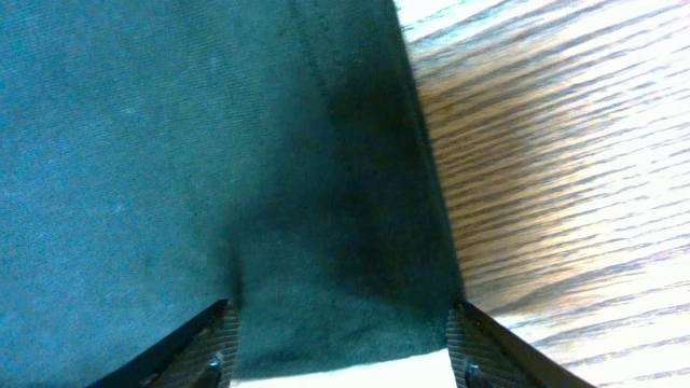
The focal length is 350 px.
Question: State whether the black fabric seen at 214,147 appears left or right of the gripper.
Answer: Confirmed: left.

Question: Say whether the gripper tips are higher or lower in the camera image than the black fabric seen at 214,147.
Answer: The gripper tips are lower in the camera image.

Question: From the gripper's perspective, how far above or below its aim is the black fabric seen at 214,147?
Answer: Offset is 4.5 centimeters up.

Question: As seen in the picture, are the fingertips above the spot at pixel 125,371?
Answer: Yes.

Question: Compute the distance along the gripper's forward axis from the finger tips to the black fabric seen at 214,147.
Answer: Approximately 1.3 centimeters.

